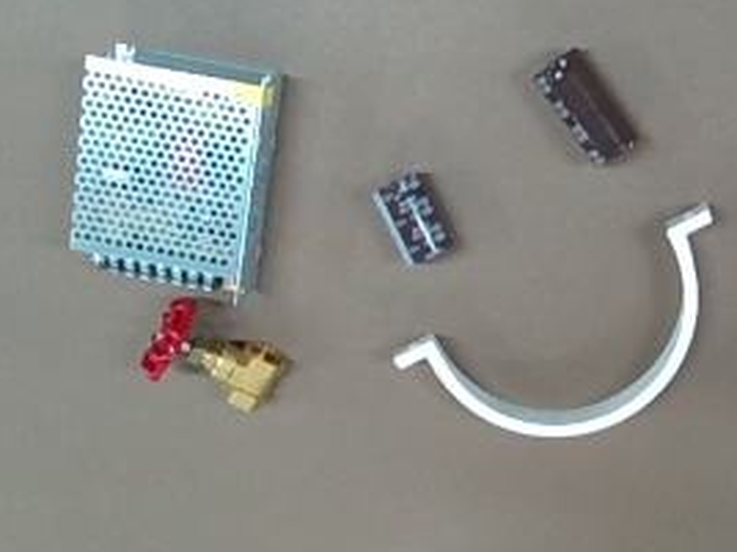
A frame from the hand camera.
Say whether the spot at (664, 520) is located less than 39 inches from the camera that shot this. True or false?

True

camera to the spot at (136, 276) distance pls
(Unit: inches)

~25.1 inches

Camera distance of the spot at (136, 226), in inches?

~24.5 inches

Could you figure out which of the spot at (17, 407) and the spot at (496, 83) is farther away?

The spot at (17, 407)

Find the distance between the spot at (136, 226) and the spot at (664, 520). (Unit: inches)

~14.0 inches

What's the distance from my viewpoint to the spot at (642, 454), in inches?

~24.7 inches

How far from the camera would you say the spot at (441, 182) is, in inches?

~24.2 inches

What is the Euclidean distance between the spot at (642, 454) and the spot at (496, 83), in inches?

~9.3 inches

